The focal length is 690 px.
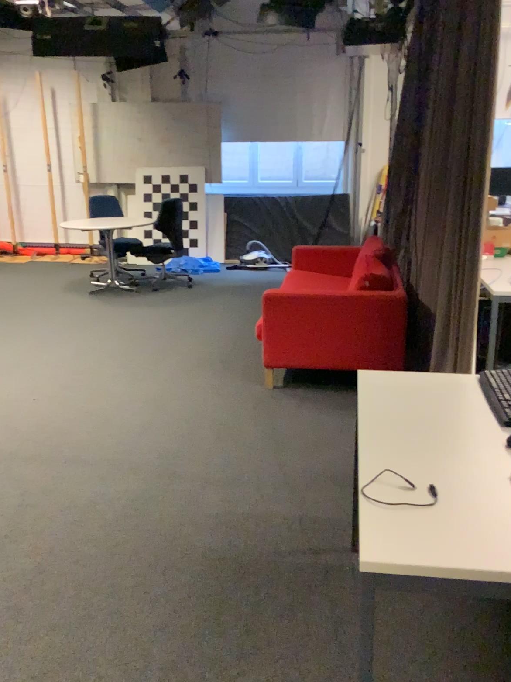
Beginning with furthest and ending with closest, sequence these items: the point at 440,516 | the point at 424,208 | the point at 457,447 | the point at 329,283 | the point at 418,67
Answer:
the point at 329,283 → the point at 424,208 → the point at 418,67 → the point at 457,447 → the point at 440,516

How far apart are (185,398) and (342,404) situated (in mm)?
956

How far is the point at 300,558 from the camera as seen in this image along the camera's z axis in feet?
8.67

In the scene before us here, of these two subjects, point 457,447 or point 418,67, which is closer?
point 457,447

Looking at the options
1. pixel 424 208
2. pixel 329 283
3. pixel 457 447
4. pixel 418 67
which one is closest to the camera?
pixel 457 447

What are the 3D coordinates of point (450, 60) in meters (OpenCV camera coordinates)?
(0.99, -1.42, 3.49)

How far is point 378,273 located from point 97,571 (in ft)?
8.45

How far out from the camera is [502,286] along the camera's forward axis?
154 inches

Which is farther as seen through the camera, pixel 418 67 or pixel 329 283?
pixel 329 283

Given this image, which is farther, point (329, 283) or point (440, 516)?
point (329, 283)

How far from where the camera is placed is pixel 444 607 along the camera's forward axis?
2323 mm

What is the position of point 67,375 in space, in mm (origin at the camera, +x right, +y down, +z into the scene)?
(-1255, 229, 4645)

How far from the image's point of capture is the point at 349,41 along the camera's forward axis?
12.8 ft

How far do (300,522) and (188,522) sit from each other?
463 mm

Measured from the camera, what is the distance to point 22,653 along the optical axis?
7.06 ft

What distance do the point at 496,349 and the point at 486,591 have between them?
7.62ft

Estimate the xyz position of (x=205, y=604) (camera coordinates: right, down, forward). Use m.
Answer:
(-0.17, 0.90, 2.38)

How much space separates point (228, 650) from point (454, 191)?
8.17 ft

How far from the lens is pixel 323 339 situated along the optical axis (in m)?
4.31

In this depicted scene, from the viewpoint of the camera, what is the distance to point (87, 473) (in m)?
3.33

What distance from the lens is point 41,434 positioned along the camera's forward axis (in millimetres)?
3773

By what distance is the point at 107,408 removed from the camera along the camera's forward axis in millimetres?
4111

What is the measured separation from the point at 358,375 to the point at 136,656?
3.81ft
